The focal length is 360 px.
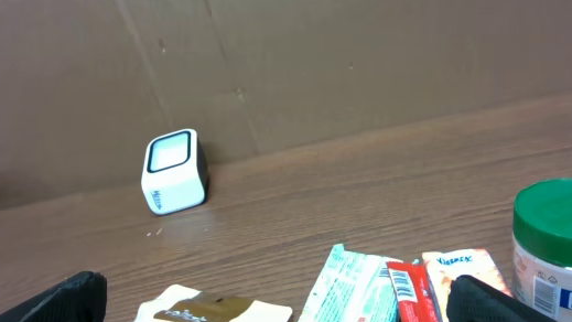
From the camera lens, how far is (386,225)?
1.282ft

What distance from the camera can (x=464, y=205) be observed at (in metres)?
0.38

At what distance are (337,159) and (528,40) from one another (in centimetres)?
32.8

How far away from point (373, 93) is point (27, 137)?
688mm

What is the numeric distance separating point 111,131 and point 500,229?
0.65 m

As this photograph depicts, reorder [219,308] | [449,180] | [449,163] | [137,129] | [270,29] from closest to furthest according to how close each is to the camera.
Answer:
[219,308]
[449,180]
[449,163]
[270,29]
[137,129]

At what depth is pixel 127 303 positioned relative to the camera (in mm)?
392

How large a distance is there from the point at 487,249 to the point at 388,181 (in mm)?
159

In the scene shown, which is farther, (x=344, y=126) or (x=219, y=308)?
(x=344, y=126)

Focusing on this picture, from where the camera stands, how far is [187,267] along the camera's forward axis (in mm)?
420

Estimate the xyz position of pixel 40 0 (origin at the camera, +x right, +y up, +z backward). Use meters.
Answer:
(-0.407, 0.265, -0.578)

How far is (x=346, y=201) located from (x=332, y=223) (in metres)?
0.05

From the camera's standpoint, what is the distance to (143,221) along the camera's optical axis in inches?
21.77

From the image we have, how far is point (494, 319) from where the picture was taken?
76mm

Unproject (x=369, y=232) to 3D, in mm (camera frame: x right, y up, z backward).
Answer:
(90, -77, -387)

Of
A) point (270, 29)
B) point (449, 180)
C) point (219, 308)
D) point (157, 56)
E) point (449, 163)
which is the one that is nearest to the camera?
point (219, 308)

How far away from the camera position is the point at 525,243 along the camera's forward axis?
23.7 cm

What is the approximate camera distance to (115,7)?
1.866ft

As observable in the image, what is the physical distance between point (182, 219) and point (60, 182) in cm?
41.6

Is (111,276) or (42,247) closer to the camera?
(111,276)

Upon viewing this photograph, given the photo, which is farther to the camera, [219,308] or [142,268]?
[142,268]

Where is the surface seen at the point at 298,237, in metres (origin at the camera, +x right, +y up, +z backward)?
(0.014, -0.088, -0.413)

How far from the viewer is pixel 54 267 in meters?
0.50
